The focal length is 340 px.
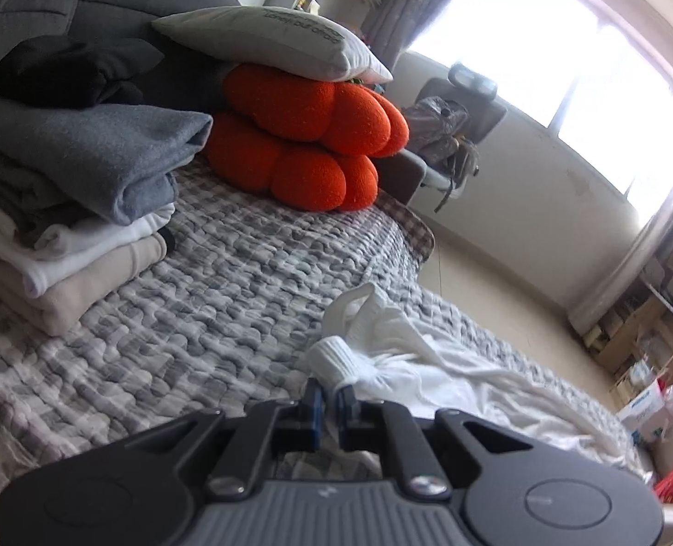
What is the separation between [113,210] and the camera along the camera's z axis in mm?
174

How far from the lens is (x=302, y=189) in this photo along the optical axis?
1.724 ft

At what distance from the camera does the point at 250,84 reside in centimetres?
49.4

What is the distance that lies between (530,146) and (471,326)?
2055mm

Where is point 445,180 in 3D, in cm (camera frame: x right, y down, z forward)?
(50.5, -43.6, 149.9)

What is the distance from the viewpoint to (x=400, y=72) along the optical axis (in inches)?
75.45

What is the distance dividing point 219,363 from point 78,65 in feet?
0.844

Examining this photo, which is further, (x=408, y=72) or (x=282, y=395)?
(x=408, y=72)

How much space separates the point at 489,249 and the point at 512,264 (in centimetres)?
21.0

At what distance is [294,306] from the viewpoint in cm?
34.4

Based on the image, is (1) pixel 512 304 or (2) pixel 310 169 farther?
(1) pixel 512 304

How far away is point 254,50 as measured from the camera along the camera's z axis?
45.2 cm

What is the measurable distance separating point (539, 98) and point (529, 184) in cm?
61.7

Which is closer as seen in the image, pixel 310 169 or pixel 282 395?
pixel 282 395

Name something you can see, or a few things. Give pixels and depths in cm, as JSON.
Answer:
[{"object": "grey-white knit blanket", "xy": [192, 311], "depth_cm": 28.2}, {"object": "grey pillow", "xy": [275, 44], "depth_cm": 43.1}]

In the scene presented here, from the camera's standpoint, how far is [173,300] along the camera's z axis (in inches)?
11.09

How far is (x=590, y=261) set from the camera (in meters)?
2.015

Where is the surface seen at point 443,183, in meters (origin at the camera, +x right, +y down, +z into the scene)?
(0.490, -0.417, 1.493)
